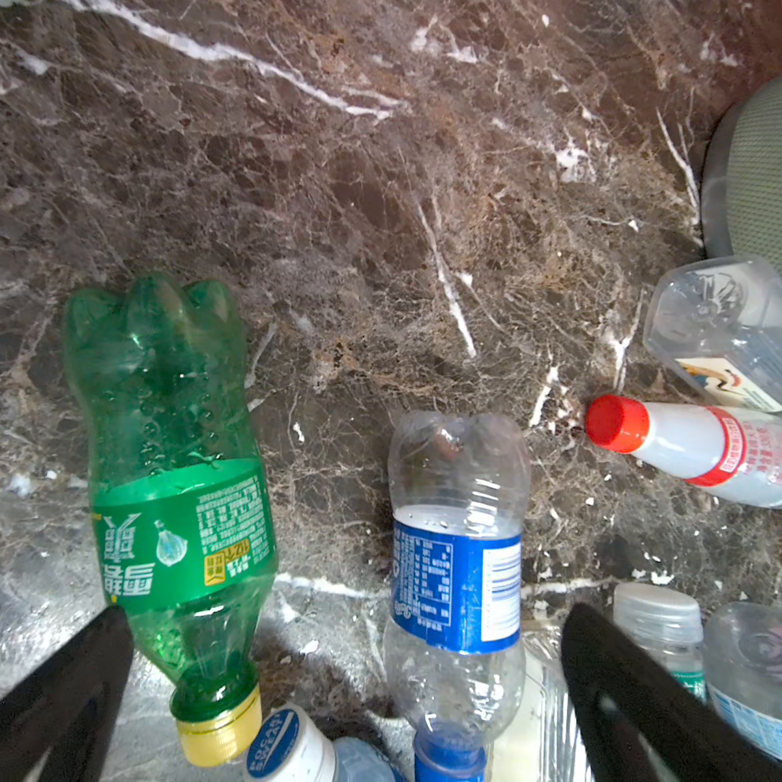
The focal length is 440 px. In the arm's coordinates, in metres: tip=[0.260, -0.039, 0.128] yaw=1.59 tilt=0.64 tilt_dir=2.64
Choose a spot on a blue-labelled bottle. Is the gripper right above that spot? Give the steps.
Blue-labelled bottle: at (457, 569)
Spot straight below the gripper: (271, 544)
Error right in the image ~ 0.074 m
Error up in the image ~ -0.014 m
Image right, in the arm's axes = (cos(yaw), sin(yaw)) = (cos(1.59), sin(1.59)) = (-0.019, 1.000)
Image up, in the arm's axes = (-sin(yaw), cos(yaw)) = (-1.000, -0.019)
Move = error right * image right + error up * image up = 0.074 * (-0.019, 1.000) + (-0.014) * (-1.000, -0.019) = (0.013, 0.074) m
New position = tip + move = (0.260, -0.039) + (0.013, 0.074) = (0.273, 0.035) m
Distance to move = sqrt(0.013**2 + 0.074**2) = 0.075 m
Lined up (within 0.02 m)? 0.075 >= 0.02, so no
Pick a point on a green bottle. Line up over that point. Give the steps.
Green bottle: at (176, 474)
Spot straight below the gripper: (271, 544)
Error right in the image ~ -0.032 m
Error up in the image ~ 0.027 m
Image right, in the arm's axes = (cos(yaw), sin(yaw)) = (cos(1.59), sin(1.59)) = (-0.019, 1.000)
Image up, in the arm's axes = (-sin(yaw), cos(yaw)) = (-1.000, -0.019)
Move = error right * image right + error up * image up = -0.032 * (-0.019, 1.000) + 0.027 * (-1.000, -0.019) = (-0.026, -0.033) m
New position = tip + move = (0.260, -0.039) + (-0.026, -0.033) = (0.234, -0.072) m
Distance to move = sqrt((-0.026)**2 + (-0.033)**2) = 0.042 m
Lined up before moving (within 0.02 m)? 0.042 >= 0.02, so no
